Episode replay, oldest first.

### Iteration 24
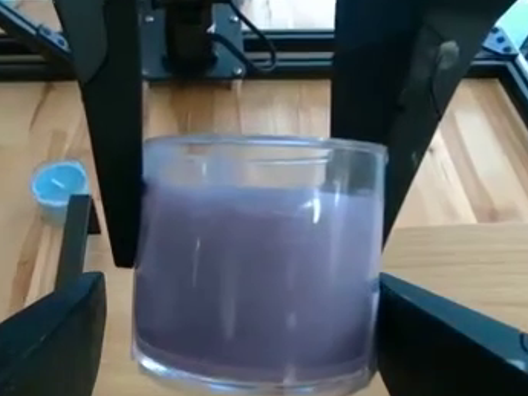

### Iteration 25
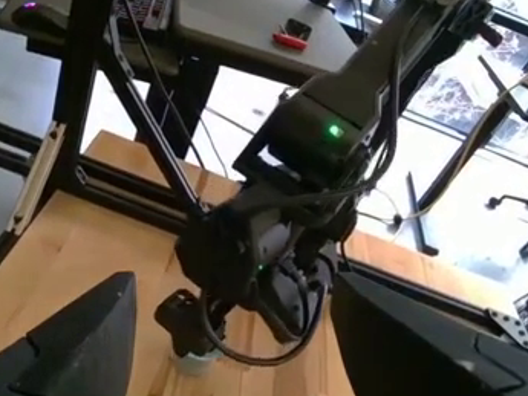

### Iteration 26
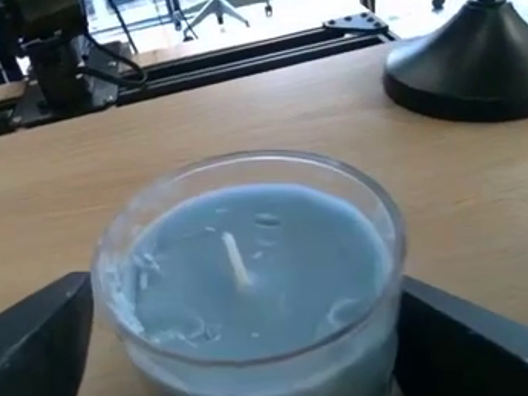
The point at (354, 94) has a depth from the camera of 470 millimetres.
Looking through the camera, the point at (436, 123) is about 420 millimetres away.
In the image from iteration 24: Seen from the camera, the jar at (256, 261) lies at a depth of 79 millimetres.
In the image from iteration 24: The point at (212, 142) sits 81 millimetres from the camera.
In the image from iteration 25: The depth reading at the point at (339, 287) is 106 millimetres.
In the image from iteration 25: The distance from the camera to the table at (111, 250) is 631 millimetres.
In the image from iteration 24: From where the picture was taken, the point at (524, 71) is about 609 millimetres away.
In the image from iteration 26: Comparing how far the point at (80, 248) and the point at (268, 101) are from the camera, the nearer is the point at (80, 248).
